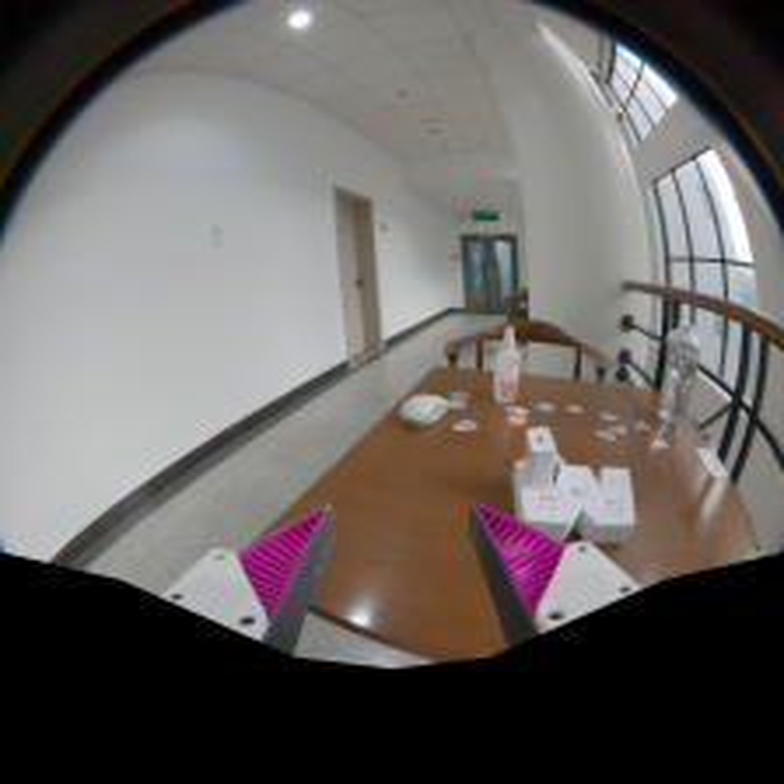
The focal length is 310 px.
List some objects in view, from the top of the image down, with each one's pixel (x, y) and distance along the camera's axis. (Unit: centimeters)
1. wooden chair: [526, 330]; 121.6 cm
2. white bottle: [509, 362]; 56.2 cm
3. white computer mouse: [418, 411]; 52.6 cm
4. white box: [540, 449]; 28.9 cm
5. white box: [551, 512]; 26.4 cm
6. white box: [610, 516]; 23.7 cm
7. white box: [586, 579]; 6.4 cm
8. white box: [218, 589]; 6.5 cm

